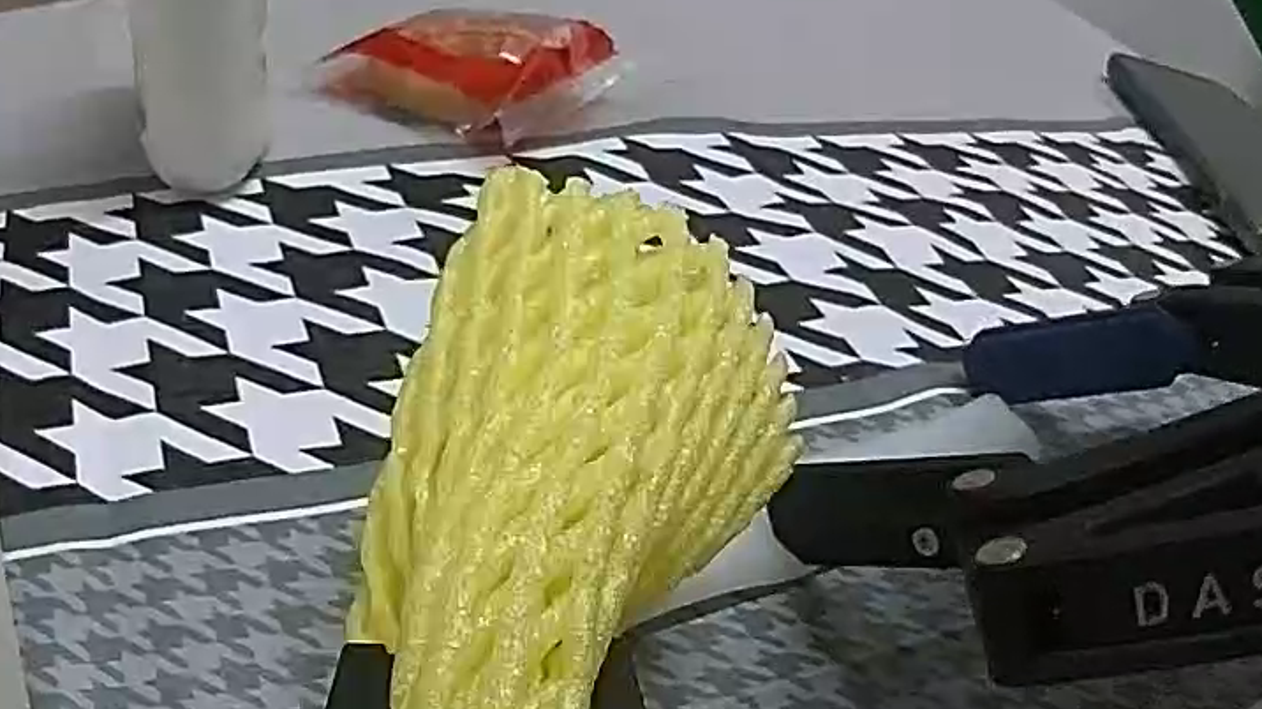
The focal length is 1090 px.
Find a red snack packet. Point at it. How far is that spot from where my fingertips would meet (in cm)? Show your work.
Where the fingertips would meet: at (477, 676), depth ≈ 13.1 cm
Red snack packet: at (504, 76), depth ≈ 30.8 cm
Forward = object depth - fingertip depth = 30.8 - 13.1 = 17.7 cm
Right of the fingertips ≈ 0.8 cm
Down from the fingertips ≈ -12.7 cm
Total distance = sqrt(forward^2 + right^2 + down^2) = sqrt(17.7^2 + 0.8^2 + (-12.7)^2) = 21.8 cm
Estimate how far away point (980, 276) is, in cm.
28.7
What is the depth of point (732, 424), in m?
0.137
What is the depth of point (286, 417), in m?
0.223
